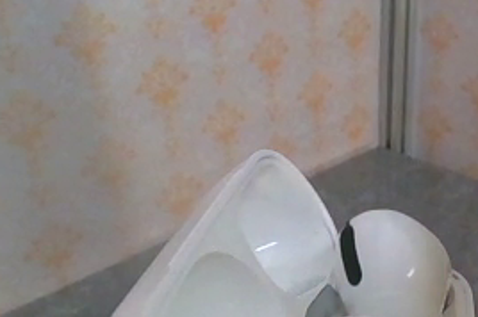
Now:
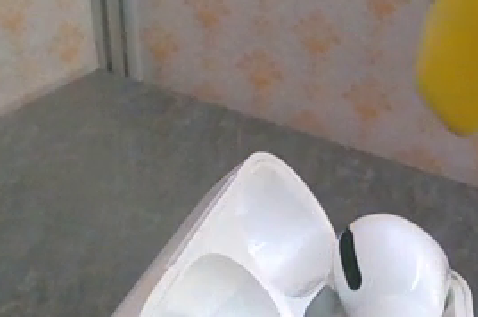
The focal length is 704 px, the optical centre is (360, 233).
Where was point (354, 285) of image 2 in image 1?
moved
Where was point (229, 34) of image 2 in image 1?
out of view
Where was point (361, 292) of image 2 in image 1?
moved
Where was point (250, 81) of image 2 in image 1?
out of view
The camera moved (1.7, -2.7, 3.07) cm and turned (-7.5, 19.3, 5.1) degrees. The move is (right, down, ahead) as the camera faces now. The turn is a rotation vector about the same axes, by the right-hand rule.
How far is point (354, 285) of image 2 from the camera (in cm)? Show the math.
In image 1: it moved, so can't triangulate
Depth by eye: about 9.0 cm
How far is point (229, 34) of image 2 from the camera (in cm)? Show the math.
In image 1: out of view, so can't triangulate
Depth by eye: about 82.9 cm
